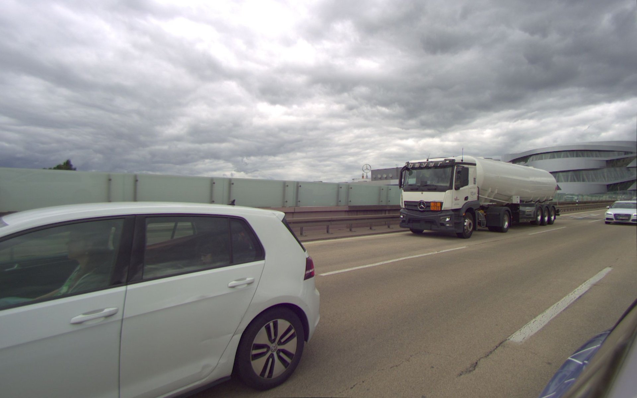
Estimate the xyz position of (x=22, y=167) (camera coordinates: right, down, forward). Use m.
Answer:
(-7.00, -0.64, 7.91)

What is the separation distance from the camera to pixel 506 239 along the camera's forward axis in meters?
11.8

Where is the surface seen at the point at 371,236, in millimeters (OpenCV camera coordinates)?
(2172, 1492, 12412)

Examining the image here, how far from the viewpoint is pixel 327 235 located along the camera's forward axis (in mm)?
11968

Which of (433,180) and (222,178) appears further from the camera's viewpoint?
(433,180)

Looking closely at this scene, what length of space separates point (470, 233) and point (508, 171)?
5058mm

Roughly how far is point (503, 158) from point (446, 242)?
8.57 meters

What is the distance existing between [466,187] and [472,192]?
1.34 ft

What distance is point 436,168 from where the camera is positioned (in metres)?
13.9

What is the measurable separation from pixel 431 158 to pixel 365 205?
4.08m

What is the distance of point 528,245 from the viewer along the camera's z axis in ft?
34.1

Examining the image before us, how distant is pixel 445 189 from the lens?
12.0 m

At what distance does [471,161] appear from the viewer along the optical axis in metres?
12.7

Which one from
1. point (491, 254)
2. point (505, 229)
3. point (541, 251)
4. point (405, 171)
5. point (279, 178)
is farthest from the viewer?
point (505, 229)

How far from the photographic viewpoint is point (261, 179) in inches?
480

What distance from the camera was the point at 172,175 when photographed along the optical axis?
33.4 ft

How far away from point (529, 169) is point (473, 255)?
1154cm

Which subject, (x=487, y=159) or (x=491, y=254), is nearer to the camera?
(x=491, y=254)

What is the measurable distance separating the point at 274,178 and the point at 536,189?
14.3 m

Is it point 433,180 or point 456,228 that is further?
point 433,180

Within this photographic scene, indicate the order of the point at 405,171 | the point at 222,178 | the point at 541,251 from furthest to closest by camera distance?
the point at 405,171, the point at 222,178, the point at 541,251

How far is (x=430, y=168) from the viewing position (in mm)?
13967

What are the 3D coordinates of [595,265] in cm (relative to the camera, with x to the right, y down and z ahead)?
(620, 150, 726)
